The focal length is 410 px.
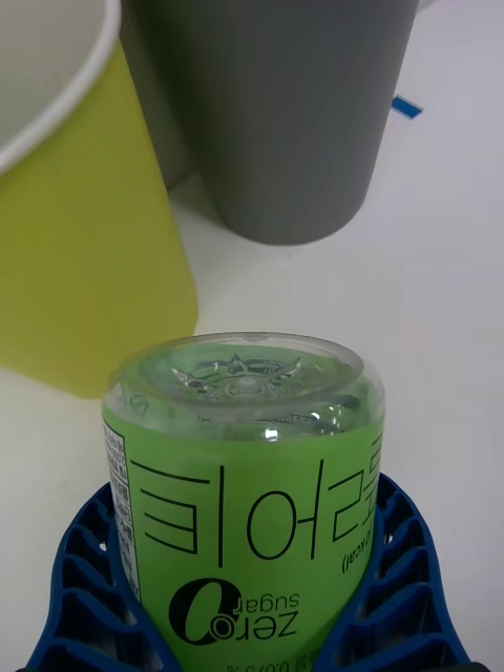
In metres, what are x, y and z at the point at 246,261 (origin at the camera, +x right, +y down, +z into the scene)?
(-0.004, -0.074, 0.402)

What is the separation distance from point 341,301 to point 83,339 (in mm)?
215

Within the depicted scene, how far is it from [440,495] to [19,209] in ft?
0.967

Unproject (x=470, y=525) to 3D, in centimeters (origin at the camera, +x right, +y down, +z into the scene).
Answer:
(14.4, 12.2, 26.7)

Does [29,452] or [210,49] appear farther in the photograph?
[29,452]

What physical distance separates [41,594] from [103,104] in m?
0.318

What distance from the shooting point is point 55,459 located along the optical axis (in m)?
0.338

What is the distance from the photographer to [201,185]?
458 millimetres

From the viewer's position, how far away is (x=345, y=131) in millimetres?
297

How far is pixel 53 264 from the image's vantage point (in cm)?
19.4

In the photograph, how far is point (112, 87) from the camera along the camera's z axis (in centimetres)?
17.9

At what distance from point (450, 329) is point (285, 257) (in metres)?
0.160

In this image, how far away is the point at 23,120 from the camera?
28.3 cm

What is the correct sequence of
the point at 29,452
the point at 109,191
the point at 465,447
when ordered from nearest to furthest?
the point at 109,191 → the point at 465,447 → the point at 29,452

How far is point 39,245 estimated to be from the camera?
18.0cm

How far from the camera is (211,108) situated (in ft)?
0.887

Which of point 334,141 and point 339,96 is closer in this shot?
point 339,96
